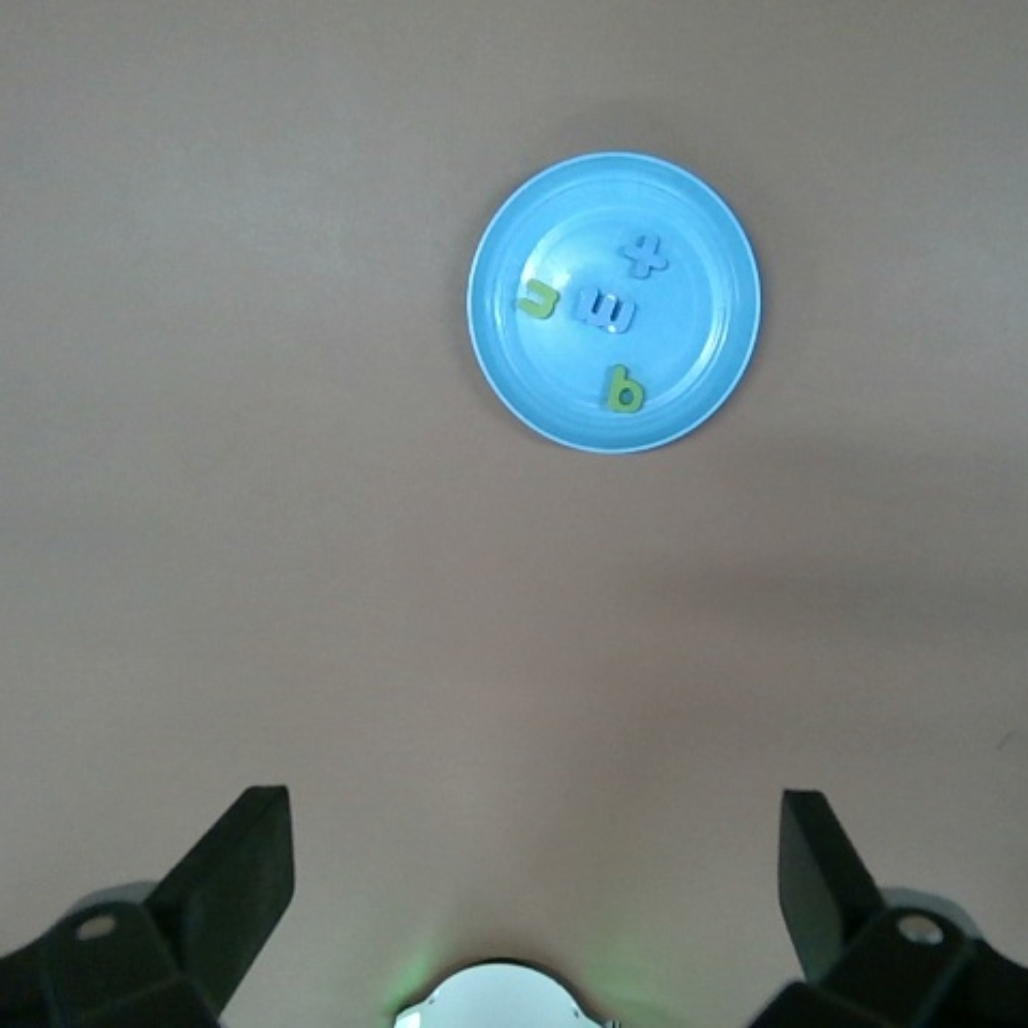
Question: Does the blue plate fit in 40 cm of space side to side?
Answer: yes

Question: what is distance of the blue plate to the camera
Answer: 58 cm

